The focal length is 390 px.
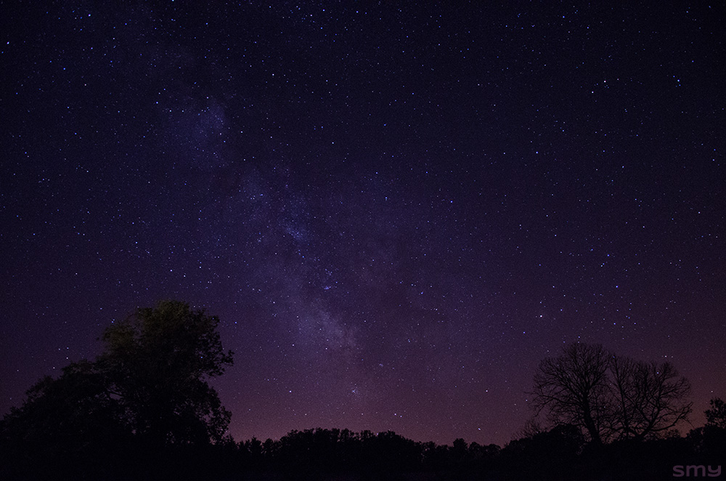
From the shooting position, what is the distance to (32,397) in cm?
1794

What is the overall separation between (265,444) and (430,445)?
16.7 m

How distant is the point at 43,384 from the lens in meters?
18.3

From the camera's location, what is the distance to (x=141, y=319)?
21.5m

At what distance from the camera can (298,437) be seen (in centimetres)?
4250

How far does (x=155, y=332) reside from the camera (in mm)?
21297

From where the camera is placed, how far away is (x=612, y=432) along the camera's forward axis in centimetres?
2069

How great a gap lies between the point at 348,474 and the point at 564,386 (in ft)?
52.5

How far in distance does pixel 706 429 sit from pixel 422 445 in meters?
25.5

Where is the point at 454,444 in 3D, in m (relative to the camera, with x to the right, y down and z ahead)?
(9.63, 21.36, 41.28)

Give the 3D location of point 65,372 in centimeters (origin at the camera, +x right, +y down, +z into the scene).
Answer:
(-1403, 622, 1858)

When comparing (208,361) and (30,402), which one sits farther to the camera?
(208,361)

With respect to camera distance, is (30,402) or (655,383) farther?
(655,383)

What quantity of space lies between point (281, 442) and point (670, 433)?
3386cm

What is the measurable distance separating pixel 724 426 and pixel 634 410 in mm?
3662

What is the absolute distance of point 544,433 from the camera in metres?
23.9

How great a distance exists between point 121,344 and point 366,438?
2950cm

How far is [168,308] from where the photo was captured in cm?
2198

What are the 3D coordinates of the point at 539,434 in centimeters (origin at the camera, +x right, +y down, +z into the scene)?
(1089, 1201, 2434)

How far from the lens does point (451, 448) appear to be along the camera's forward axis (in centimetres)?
3962
